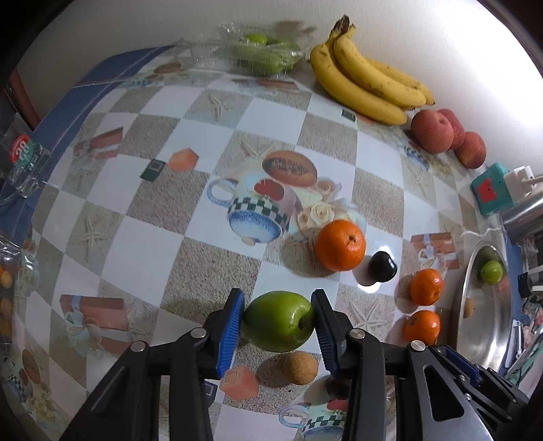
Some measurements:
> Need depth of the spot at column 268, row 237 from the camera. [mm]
167 millimeters.
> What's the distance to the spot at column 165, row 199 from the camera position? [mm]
163 millimeters.
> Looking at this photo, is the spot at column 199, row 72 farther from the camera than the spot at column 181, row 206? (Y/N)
Y.
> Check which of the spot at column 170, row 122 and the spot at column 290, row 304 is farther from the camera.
The spot at column 170, row 122.
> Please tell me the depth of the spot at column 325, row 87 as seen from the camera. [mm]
224 millimeters.
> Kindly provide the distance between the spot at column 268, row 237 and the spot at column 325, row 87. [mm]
226 millimeters.
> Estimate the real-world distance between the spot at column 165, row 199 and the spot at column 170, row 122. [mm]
100 millimeters.
